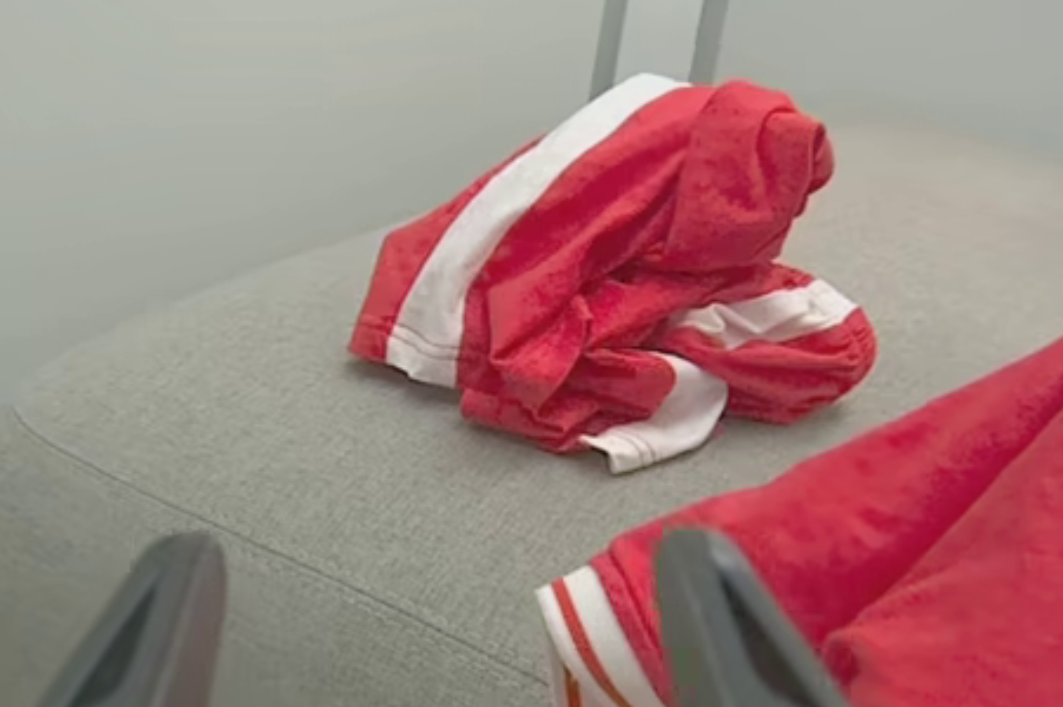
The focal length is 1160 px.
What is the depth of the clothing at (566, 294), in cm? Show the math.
Real span ≈ 17.6 cm
Edges: (366, 358), (791, 223)
Apparent span = sqrt((791 - 366)^2 + (358 - 223)^2) = 446 px
Distance from the camera = focal length * real span / apparent span = 1160 * 17.6 / 446 = 45.8 cm
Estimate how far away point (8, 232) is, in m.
0.810
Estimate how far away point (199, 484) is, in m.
0.448
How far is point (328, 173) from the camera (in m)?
1.114
